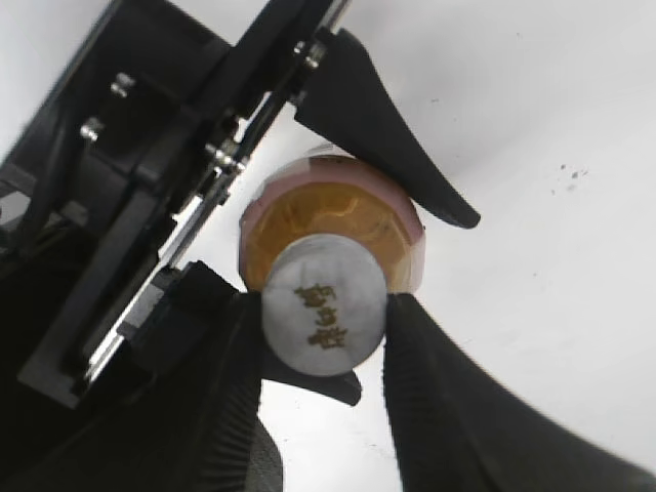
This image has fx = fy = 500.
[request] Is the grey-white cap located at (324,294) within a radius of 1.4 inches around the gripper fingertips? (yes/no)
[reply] yes
